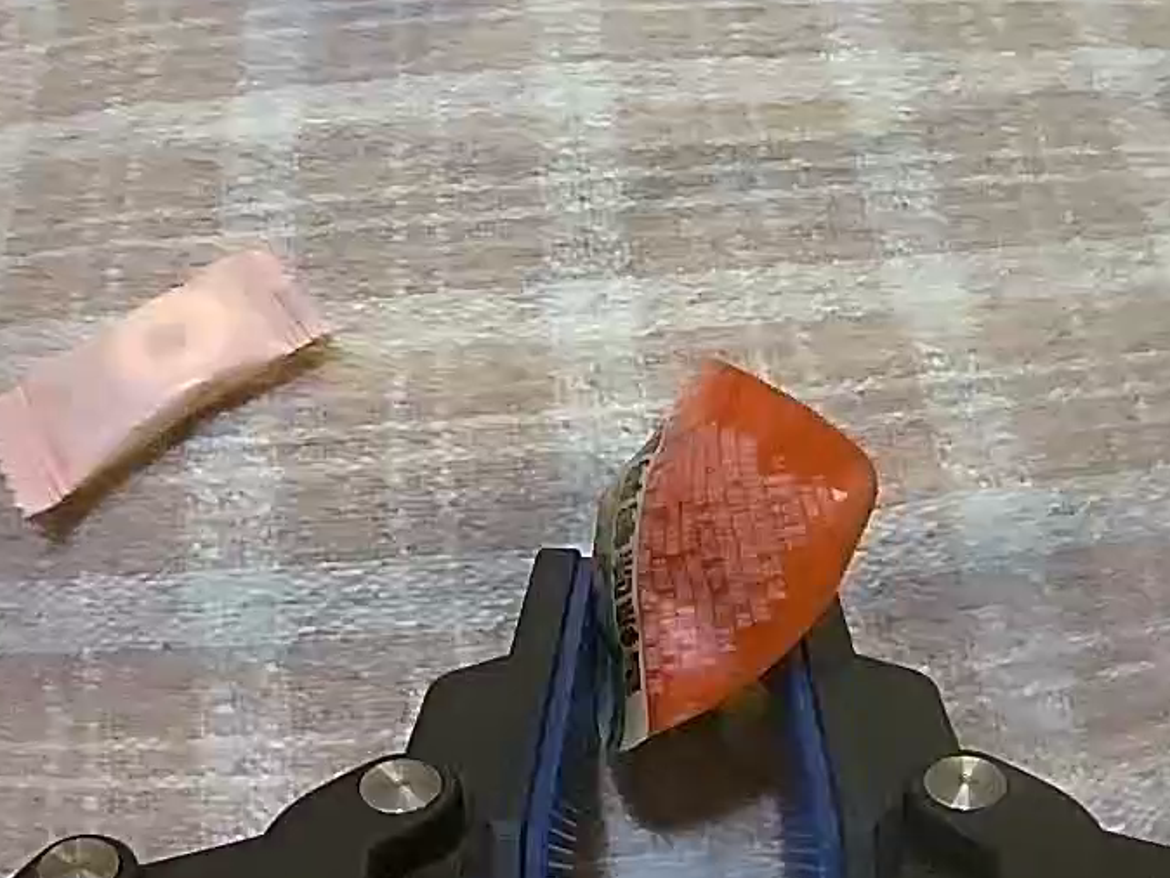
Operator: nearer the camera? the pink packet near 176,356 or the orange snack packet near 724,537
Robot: orange snack packet
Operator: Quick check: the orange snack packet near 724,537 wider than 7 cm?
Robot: No
